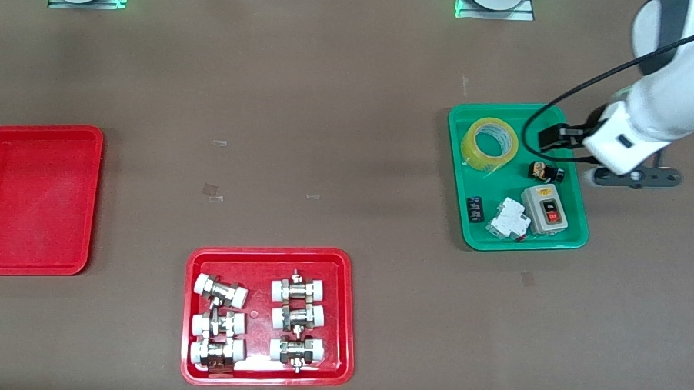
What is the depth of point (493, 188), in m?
1.106
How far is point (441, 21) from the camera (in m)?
1.250
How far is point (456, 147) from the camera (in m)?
1.116
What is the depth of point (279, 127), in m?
1.160
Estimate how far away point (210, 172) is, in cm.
112.6
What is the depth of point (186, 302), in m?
1.007
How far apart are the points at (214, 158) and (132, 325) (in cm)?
39.3
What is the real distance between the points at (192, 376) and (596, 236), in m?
0.888
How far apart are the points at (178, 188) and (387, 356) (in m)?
0.562
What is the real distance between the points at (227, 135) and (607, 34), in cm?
97.0
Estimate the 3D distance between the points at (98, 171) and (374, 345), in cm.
69.5
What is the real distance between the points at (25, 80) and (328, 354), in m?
0.943
